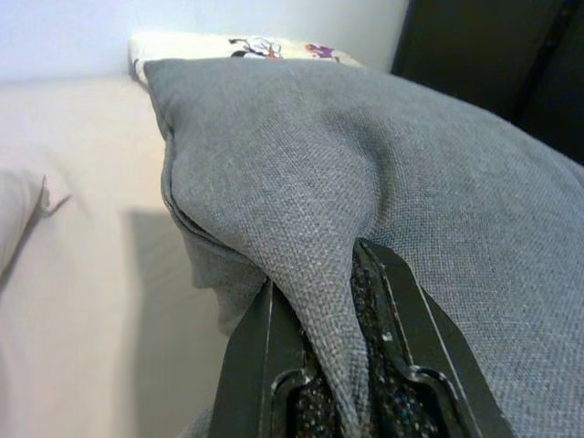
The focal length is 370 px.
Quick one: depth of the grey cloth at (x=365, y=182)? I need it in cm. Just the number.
10.8

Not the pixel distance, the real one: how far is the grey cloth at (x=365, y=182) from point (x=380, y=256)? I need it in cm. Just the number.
3.2

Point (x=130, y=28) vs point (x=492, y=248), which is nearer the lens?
point (x=492, y=248)

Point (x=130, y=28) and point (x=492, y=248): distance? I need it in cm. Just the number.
96.9

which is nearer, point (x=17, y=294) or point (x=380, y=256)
point (x=380, y=256)

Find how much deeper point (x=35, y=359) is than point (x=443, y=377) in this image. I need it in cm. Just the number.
26.4

